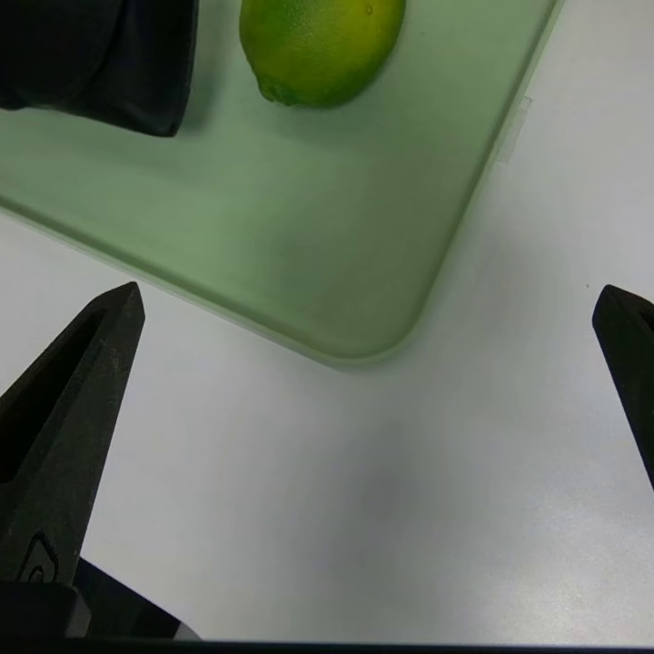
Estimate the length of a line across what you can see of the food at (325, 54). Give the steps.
Actual size ~ 5.9 cm
Endpoints: (245, 54), (389, 54)
Size in the image = 389 - 245 = 144 px
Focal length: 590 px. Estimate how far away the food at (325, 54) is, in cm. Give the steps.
Distance = focal length * actual size / size in the image = 590 * 5.9 / 144 = 24.2 cm
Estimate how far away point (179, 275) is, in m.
0.29
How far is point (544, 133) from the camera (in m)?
0.26
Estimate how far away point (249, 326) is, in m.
0.28
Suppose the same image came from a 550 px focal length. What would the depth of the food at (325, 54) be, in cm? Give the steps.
Distance = focal length * actual size / size in the image = 550 * 5.9 / 144 = 22.5 cm
